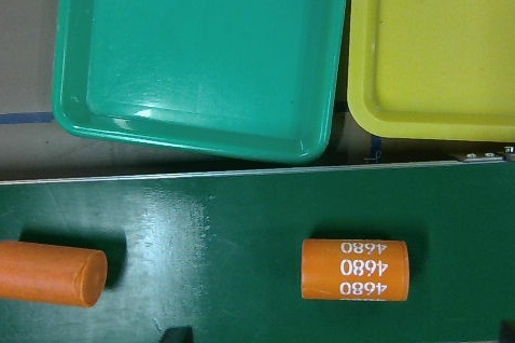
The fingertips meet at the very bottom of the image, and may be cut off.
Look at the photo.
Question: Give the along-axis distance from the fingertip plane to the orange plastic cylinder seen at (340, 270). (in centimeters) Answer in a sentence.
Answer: Along the gripper's pointing direction, the orange plastic cylinder seen at (340, 270) lies ahead of the fingertips by 21.8 cm.

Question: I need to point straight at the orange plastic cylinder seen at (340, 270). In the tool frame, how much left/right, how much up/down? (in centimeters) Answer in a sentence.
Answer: To center the orange plastic cylinder seen at (340, 270) on the tool axis, the gripper moves 1.4 cm to the right and 5.5 cm down.

